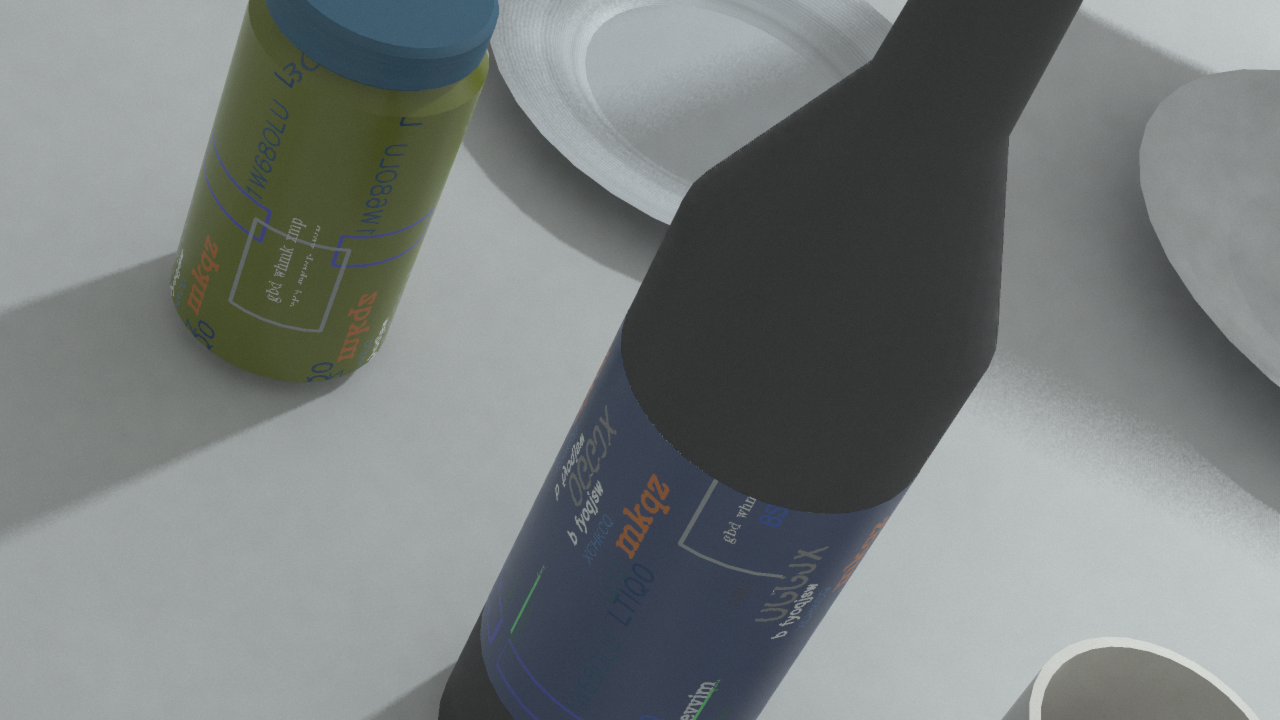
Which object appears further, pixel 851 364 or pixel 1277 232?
pixel 1277 232

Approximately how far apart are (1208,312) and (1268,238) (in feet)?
0.325

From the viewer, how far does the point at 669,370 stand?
49.2cm

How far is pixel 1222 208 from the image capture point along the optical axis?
0.901m

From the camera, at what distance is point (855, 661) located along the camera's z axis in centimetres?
68.1

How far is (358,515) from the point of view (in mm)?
653

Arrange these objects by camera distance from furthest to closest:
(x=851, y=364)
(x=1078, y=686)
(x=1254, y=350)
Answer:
1. (x=1254, y=350)
2. (x=1078, y=686)
3. (x=851, y=364)

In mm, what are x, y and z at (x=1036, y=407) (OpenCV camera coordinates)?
(137, 16, 789)

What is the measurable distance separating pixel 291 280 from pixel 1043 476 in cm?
27.1

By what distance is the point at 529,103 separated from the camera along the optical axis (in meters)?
0.783

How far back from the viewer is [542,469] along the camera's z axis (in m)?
0.690

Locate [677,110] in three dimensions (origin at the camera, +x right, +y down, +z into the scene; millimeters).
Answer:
(14, -90, 827)

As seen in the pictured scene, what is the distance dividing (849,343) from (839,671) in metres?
0.229

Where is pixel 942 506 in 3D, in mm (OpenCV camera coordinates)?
(98, 47, 739)

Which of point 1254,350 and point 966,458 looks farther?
point 1254,350

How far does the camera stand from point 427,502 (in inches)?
26.20

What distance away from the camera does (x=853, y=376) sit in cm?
47.1

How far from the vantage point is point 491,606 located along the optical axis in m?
0.583

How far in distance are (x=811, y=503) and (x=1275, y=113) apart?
51.5 cm

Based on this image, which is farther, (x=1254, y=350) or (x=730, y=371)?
(x=1254, y=350)

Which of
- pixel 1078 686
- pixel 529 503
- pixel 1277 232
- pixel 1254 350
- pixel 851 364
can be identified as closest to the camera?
pixel 851 364

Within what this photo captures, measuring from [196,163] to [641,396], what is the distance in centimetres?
27.6

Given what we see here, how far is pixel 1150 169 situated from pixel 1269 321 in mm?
73
